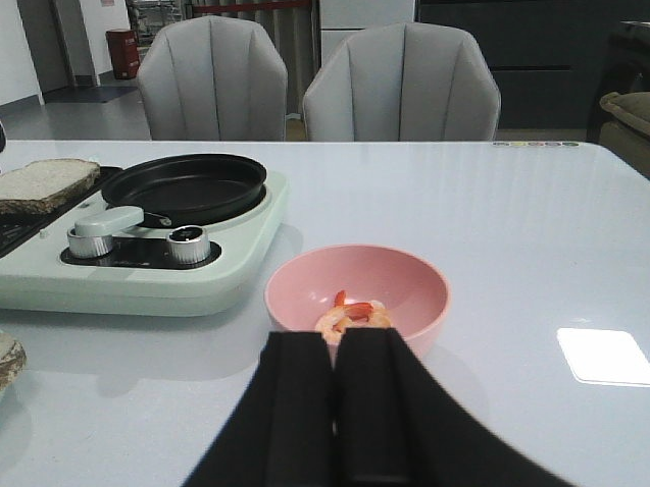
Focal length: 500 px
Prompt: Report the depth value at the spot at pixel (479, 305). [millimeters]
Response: ~440 mm

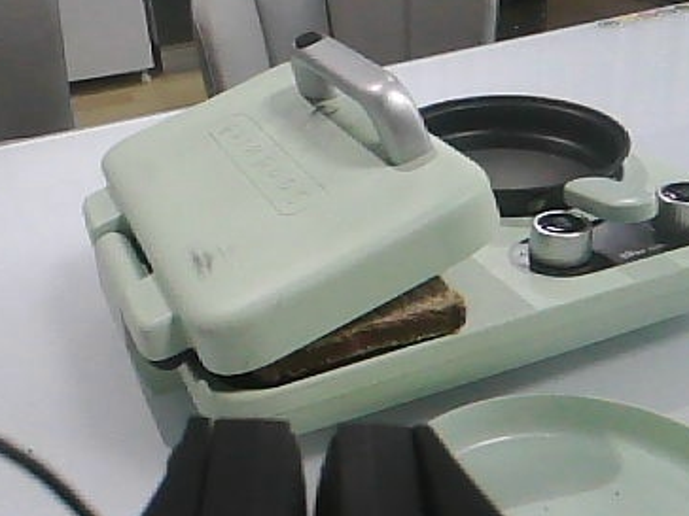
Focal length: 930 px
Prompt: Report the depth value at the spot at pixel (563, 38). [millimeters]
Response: ~1071 mm

